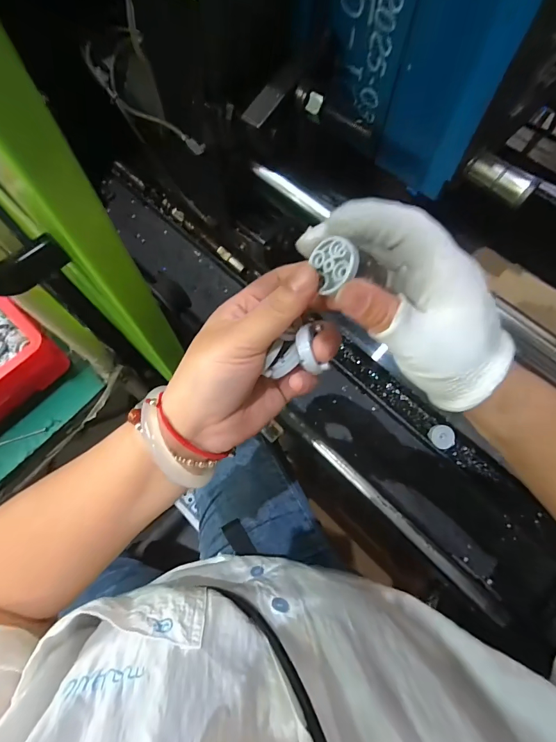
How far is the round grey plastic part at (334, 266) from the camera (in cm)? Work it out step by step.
Edge pixels: (331, 236), (331, 295)
Physical size ≈ 3.0 cm
Size in the image = 295 - 236 = 59 px
Focal length ≈ 370 px
Depth = focal length × physical size / size in the image = 370 × 3.0 / 59 = 18.8 cm
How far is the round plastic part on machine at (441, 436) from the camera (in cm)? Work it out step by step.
Edge pixels: (427, 436), (455, 436)
Physical size ≈ 3.7 cm
Size in the image = 455 - 427 = 28 px
Depth = focal length × physical size / size in the image = 370 × 3.7 / 28 = 48.9 cm
